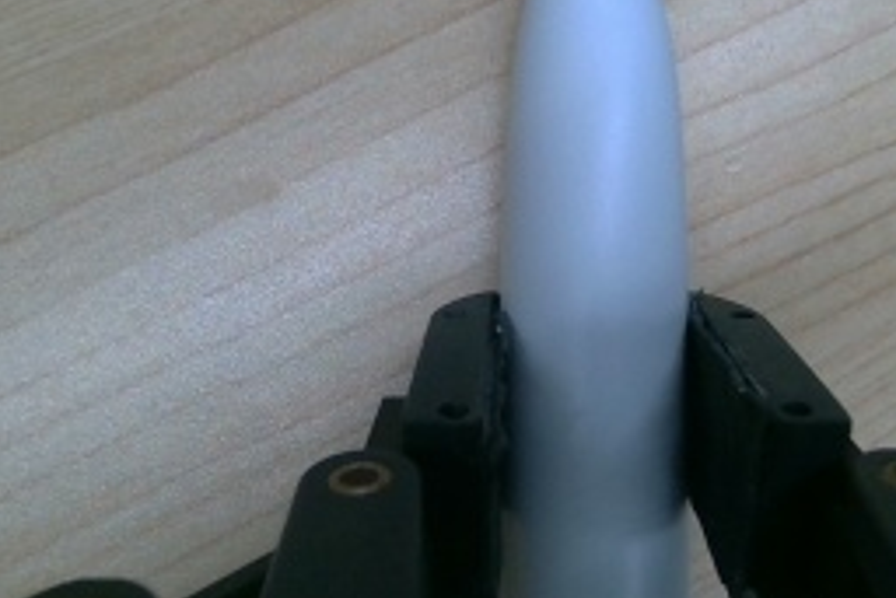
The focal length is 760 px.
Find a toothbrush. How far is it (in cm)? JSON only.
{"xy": [593, 246], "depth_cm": 8.5}
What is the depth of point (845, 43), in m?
0.119
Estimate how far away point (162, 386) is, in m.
0.108
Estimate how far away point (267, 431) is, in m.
0.109
